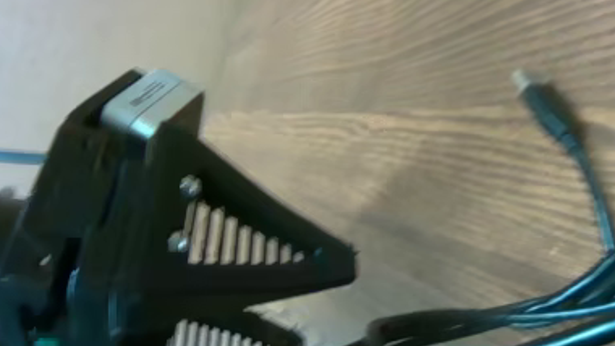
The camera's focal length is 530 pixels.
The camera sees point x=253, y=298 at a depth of 0.159 metres.
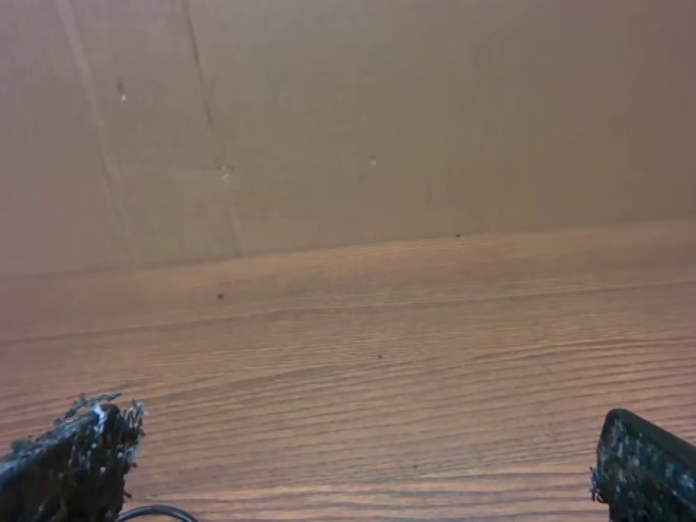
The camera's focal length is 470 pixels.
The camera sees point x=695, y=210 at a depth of 0.592 metres.
